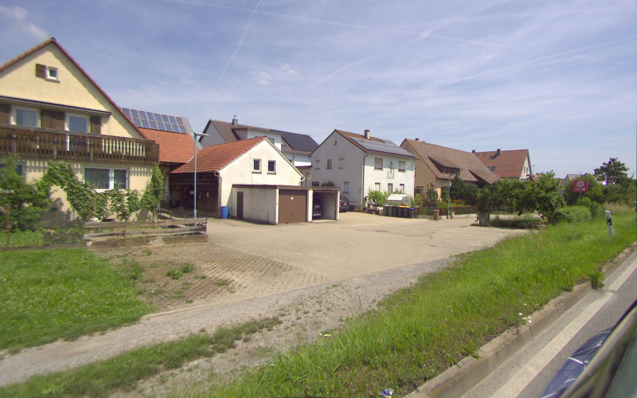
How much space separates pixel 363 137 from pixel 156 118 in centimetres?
2449

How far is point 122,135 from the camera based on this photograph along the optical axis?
1925 cm

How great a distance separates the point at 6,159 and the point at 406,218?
89.7ft

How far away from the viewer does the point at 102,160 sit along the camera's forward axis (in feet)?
55.0

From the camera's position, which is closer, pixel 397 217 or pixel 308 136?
pixel 397 217

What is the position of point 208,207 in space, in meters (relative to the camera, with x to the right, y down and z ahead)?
(-8.57, 0.97, 26.69)

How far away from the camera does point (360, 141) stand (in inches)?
1501

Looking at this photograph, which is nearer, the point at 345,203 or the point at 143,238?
the point at 143,238

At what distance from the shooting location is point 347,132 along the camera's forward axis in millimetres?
40129

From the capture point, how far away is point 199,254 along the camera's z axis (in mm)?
10304

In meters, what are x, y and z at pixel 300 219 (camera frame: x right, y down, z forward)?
(-1.00, 1.65, 23.04)

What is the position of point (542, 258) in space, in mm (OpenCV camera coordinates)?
(4719, 1253, 6814)

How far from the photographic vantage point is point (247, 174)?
26790 mm

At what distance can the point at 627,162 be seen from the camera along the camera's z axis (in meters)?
51.8

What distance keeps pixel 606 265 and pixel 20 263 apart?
13.0 m

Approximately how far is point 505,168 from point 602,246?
237 feet

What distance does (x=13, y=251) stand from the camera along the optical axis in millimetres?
9277

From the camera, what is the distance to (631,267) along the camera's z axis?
7.14 metres

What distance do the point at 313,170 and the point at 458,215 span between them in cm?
1813

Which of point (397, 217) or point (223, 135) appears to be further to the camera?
point (223, 135)

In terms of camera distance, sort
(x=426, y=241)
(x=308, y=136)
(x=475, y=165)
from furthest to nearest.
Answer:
(x=475, y=165) > (x=308, y=136) > (x=426, y=241)

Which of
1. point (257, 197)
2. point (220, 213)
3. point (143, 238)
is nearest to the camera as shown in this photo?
point (143, 238)

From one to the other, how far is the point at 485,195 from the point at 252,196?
1249 inches
